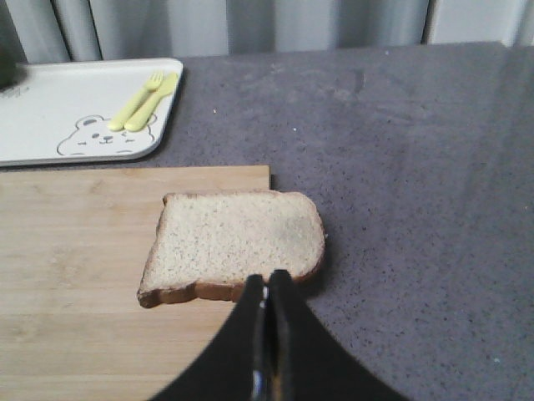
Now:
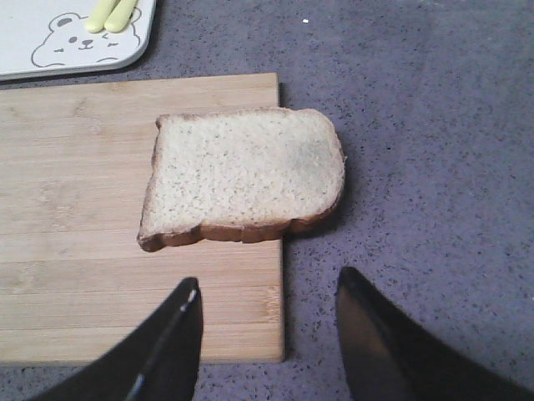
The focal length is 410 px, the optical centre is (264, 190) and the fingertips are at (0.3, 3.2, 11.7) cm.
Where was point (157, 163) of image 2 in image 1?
[161, 231]
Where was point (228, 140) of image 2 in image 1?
[224, 214]
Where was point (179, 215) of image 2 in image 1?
[177, 274]
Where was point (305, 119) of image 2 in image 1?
[292, 200]
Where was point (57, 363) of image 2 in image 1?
out of view
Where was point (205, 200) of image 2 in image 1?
[201, 262]
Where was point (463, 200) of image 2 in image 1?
[430, 273]
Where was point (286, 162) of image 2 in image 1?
[274, 233]
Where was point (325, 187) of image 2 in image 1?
[307, 255]
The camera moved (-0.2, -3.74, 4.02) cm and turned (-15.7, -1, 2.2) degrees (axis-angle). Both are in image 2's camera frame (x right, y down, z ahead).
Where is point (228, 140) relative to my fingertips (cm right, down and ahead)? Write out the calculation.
Match in image 1: (224, 214)
Lens distortion: small
With the camera's turn undone = (224, 214) rotated by (15.7, 1, -2.2) degrees = (229, 102)
Disparity in y = 102 - 140 = -38 px
Pixels from centre = 102 - 190 = -88 px
Depth = (focal length * move down - pixels from centre * move ahead) / disparity = (410 * (-3.74) - (-88) * 4.02) / (-38) = (-1533.4 - (-353.76)) / (-38) = -1179.64 / (-38) = 31.0 cm
Right of the camera = (x - centre x) * depth / focal length = (228 - 264) * 31.0 / 410 = -2.7 cm
Down from the camera = (y - centre y) * depth / focal length = (140 - 190) * 31.0 / 410 = -3.8 cm
From the fingertips = (right, down, depth) - fingertips = (-2.7, -3.8, 31.0) - (0.3, 3.2, 11.7) = (-3.0, -7.0, 19.3) cm
If I closed now, would that point be between the fingertips? no
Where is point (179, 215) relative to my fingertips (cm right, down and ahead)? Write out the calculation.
Match in image 1: (177, 274)
Lens distortion: small
With the camera's turn undone = (177, 274) rotated by (15.7, 1, -2.2) degrees = (187, 163)
Disparity in y = 163 - 215 = -52 px
Pixels from centre = 163 - 190 = -27 px
Depth = (focal length * move down - pixels from centre * move ahead) / disparity = (410 * (-3.74) - (-27) * 4.02) / (-52) = (-1533.4 - (-108.54)) / (-52) = -1424.86 / (-52) = 27.4 cm
Right of the camera = (x - centre x) * depth / focal length = (179 - 264) * 27.4 / 410 = -5.7 cm
Down from the camera = (y - centre y) * depth / focal length = (215 - 190) * 27.4 / 410 = 1.7 cm
From the fingertips = (right, down, depth) - fingertips = (-5.7, 1.7, 27.4) - (0.3, 3.2, 11.7) = (-6.0, -1.5, 15.7) cm
If I closed now, would that point be between the fingertips? no
